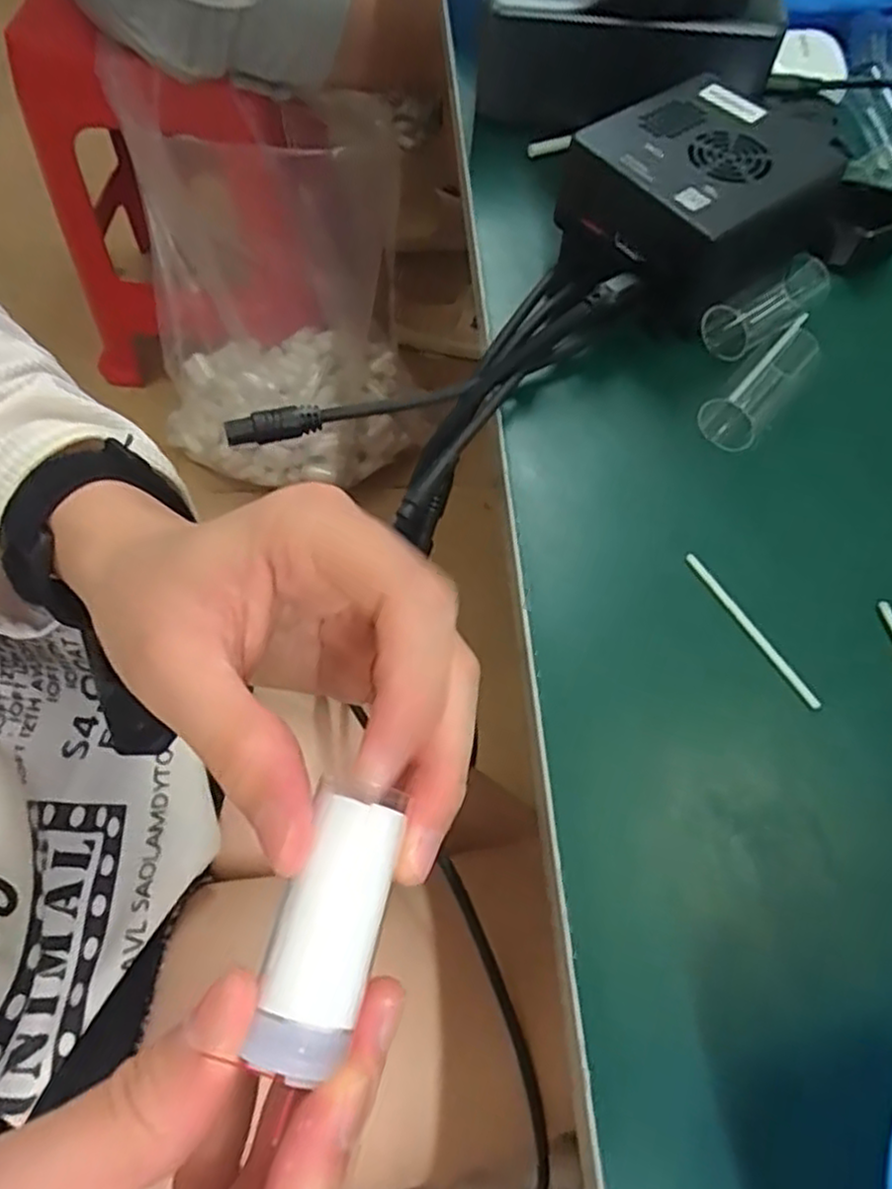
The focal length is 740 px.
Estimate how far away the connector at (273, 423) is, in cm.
25.8
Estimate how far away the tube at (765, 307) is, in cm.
29.0
